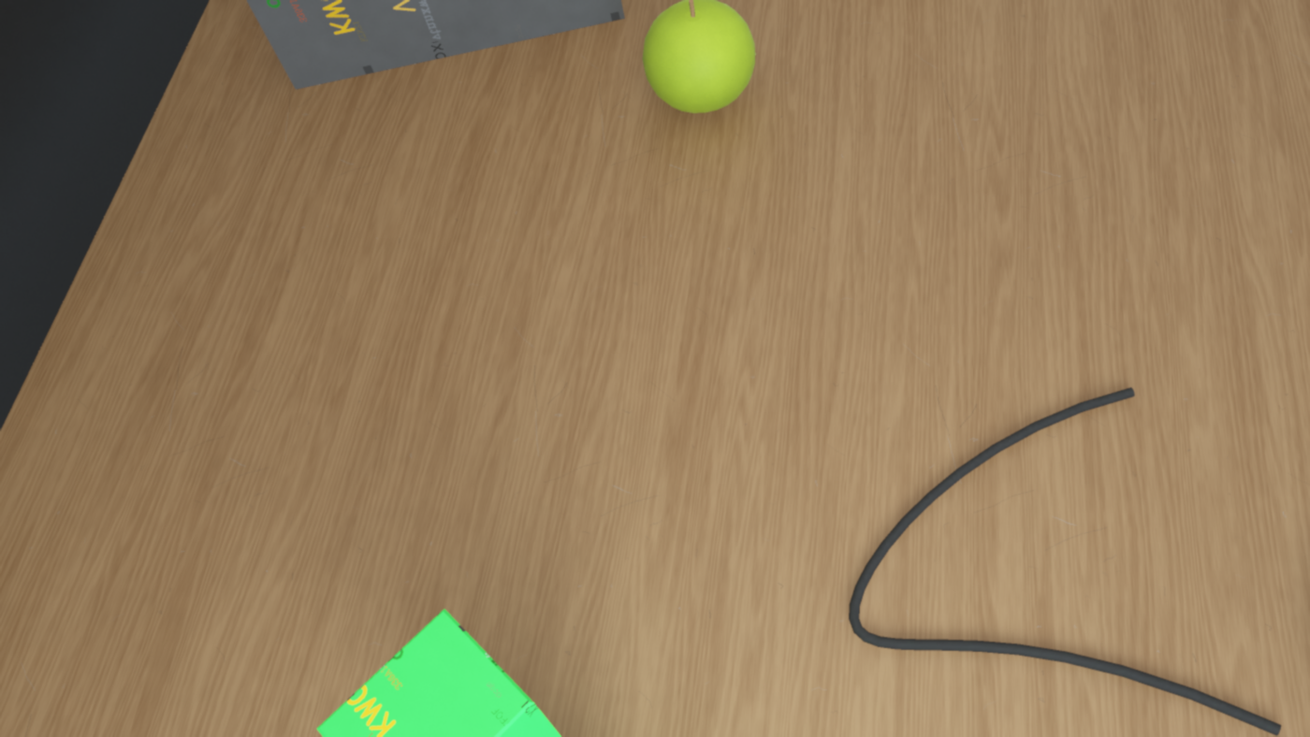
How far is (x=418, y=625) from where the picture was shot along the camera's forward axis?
534 mm

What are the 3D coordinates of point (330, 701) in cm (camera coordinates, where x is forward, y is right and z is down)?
(52.0, -14.5, 14.9)

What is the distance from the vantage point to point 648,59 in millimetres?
647

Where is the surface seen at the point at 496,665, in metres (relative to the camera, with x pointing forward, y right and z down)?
(0.321, -0.044, 0.082)

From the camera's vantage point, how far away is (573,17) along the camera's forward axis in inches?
28.37

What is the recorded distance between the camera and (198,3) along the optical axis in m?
0.925

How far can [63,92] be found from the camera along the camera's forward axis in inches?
30.68

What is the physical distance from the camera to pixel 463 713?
0.315m

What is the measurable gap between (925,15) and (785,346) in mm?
247

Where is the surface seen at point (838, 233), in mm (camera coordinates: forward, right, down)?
(618, 98, -72)

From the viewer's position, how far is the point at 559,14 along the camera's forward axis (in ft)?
2.353

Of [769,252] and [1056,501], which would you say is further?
[769,252]

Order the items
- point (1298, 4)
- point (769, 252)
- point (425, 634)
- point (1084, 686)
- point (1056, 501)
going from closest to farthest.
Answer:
point (425, 634)
point (1084, 686)
point (1056, 501)
point (769, 252)
point (1298, 4)

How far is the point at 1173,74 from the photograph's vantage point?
64.3 cm

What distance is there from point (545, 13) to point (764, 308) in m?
0.253

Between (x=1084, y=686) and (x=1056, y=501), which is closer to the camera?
(x=1084, y=686)

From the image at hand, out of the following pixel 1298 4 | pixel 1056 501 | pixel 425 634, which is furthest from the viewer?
pixel 1298 4

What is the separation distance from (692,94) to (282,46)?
0.851ft

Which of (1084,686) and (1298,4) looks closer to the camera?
(1084,686)

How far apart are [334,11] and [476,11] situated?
0.275 ft

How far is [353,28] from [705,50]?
225mm

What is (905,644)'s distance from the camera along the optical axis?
1.619 feet

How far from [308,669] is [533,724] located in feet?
0.801
